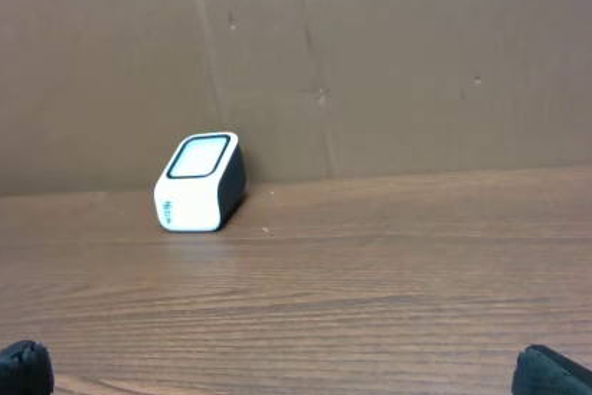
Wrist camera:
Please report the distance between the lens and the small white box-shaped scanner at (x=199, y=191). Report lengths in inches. 22
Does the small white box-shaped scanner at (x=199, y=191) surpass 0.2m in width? no
